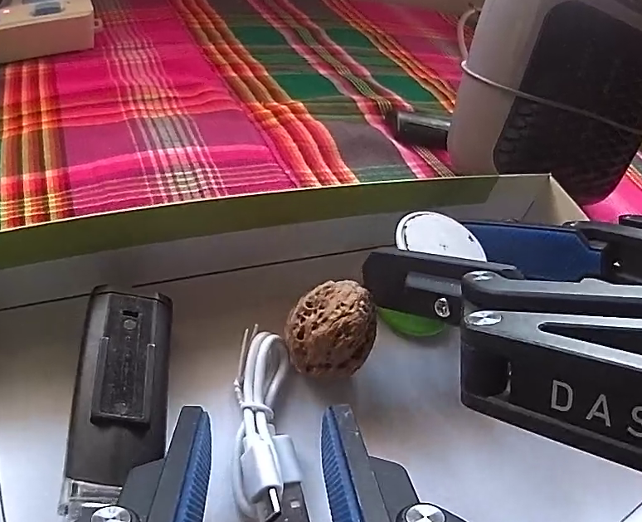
> In this photo, does the spot at pixel (321, 267) lie less than 10 centimetres from the point the shot was taken from? Return JSON.
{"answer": false}
> Straight-line distance, the spot at pixel (153, 68) to the spot at pixel (62, 397) in centimetres? Return JSON.
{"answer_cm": 21.0}
> Give the depth of the spot at pixel (153, 68) relative to the camera. (in centimetres) Return JSON.
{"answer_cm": 27.3}
> Under 11 centimetres from the camera, the spot at pixel (600, 182)? Return JSON.
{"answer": false}
> Of the spot at pixel (47, 480) and the spot at pixel (340, 45), which one is farther from the camera? Return JSON.
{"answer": "spot at pixel (340, 45)"}
> Next, the distance between the spot at pixel (321, 267) and the spot at pixel (98, 343). (in centimetres) Return JSON.
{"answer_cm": 8.9}
